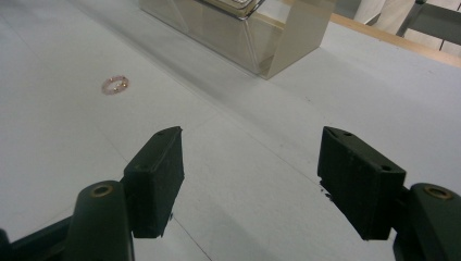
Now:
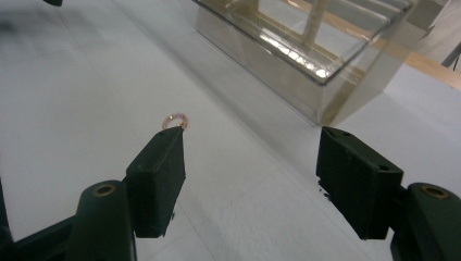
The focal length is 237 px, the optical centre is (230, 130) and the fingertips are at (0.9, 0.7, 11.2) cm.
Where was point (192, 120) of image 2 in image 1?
[133, 80]
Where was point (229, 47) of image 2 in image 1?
[171, 18]
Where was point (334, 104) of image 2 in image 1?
[269, 54]
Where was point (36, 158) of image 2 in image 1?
out of view
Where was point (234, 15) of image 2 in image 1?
out of view
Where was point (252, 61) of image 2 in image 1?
[193, 27]
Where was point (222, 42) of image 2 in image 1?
[164, 15]
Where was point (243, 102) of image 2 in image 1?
[185, 63]
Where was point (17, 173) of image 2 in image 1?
out of view
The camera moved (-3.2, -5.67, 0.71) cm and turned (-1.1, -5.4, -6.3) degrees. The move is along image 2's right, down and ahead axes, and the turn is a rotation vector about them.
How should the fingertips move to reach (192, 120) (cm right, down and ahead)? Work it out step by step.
Match in image 1: (133, 80)
Lens distortion: small
Without the rotation = (133, 80) rotated by (1.1, 5.4, 6.3) degrees = (164, 68)
Shift in y = 68 − 120 = -52 px
Pixels from centre = 68 − 130 = -62 px
Depth = (focal length × move down − pixels from centre × move ahead) / shift = (237 × (-5.67) − (-62) × 0.71) / (-52) = (-1343.79 − (-44.02)) / (-52) = -1299.77 / (-52) = 25.0 cm
Right of the camera = (x − centre x) × depth / focal length = (192 − 230) × 25.0 / 237 = -4.0 cm
Down from the camera = (y − centre y) × depth / focal length = (120 − 130) × 25.0 / 237 = -1.1 cm
Offset = (right, down, depth) − fingertips = (-4.0, -1.1, 25.0) − (0.9, 0.7, 11.2) = (-4.9, -1.8, 13.8) cm
Between the fingers? no
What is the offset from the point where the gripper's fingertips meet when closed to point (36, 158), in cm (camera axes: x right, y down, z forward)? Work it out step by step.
Match in image 1: out of view, so can't triangulate
Depth ≈ 20.9 cm
Right of the camera ≈ -17.3 cm
Down from the camera ≈ 2.5 cm
Offset = (right, down, depth) − fingertips = (-17.3, 2.5, 20.9) − (0.9, 0.7, 11.2) = (-18.2, 1.8, 9.7) cm
Between the fingers? no
